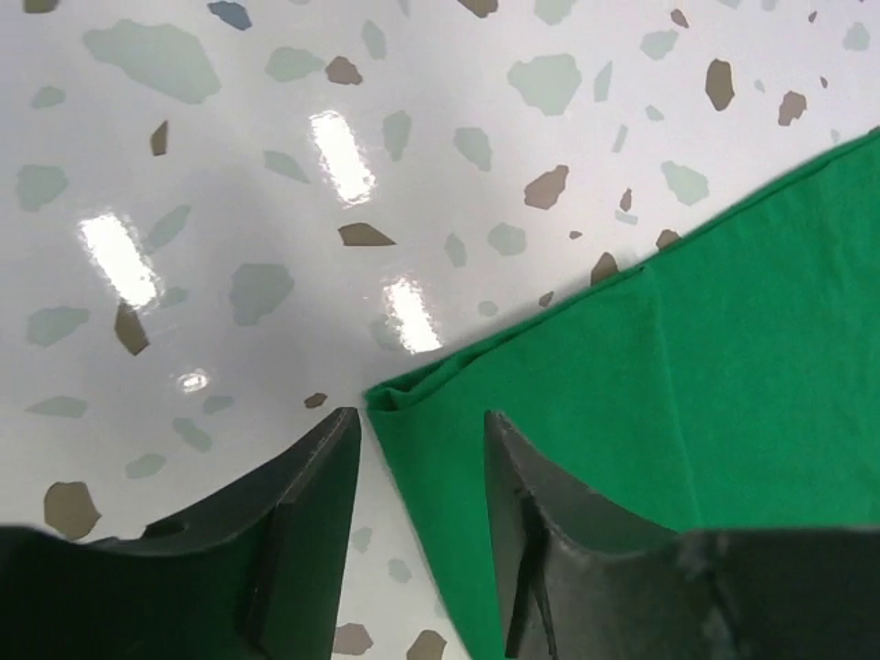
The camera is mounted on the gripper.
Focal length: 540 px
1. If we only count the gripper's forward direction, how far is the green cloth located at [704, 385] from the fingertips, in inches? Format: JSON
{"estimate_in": 2.1}
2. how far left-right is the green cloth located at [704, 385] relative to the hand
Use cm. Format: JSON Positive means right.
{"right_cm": 11.7}
